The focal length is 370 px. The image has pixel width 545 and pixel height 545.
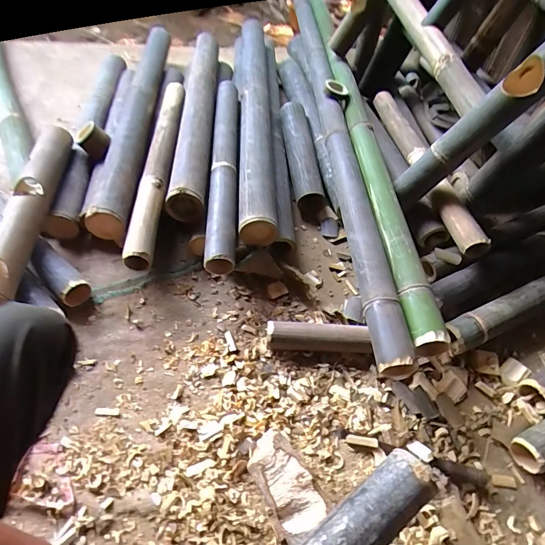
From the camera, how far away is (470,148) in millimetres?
725

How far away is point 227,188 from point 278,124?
0.327 metres

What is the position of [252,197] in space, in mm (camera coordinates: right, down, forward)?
(-42, -155, 754)

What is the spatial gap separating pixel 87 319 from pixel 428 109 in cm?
106.1

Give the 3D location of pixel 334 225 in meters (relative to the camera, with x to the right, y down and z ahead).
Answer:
(0.151, -0.116, 0.900)

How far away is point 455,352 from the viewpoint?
2.312 ft

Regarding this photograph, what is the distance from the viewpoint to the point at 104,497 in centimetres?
55.3

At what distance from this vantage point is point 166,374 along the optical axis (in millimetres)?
671

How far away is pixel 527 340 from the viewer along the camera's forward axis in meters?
0.750

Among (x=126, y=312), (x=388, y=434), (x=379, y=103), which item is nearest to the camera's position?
(x=388, y=434)

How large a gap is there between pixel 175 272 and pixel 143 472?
38.1 cm

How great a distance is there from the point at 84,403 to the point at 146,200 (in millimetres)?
392

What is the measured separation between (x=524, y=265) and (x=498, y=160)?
9.78 inches

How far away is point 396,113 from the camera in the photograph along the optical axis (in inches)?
40.20

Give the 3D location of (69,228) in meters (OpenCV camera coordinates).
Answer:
(-0.439, -0.094, 0.794)

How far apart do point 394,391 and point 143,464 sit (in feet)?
1.461

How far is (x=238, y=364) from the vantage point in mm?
686

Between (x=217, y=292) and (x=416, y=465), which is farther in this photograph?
(x=217, y=292)

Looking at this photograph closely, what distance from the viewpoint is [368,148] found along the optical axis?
89.3 cm

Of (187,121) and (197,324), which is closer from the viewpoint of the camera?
(197,324)

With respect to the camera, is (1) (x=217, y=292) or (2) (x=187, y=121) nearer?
(1) (x=217, y=292)

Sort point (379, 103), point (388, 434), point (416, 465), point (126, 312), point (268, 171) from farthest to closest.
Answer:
point (379, 103)
point (268, 171)
point (126, 312)
point (388, 434)
point (416, 465)

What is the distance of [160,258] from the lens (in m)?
0.786
